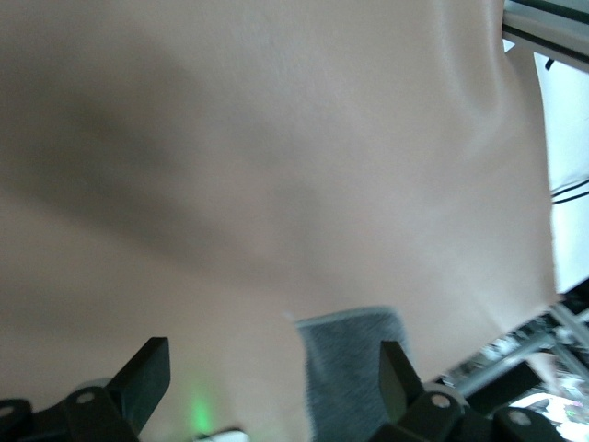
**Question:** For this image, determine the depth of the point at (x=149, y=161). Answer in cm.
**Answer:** 36.4 cm

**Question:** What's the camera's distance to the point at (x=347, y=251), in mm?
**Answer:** 596 mm

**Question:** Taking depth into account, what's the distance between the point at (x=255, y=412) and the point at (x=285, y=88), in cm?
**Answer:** 83.1 cm

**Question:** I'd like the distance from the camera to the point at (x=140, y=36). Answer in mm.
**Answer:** 290 mm

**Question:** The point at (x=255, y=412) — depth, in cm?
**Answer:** 91.1 cm

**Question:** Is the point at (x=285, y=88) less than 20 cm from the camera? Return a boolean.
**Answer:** False

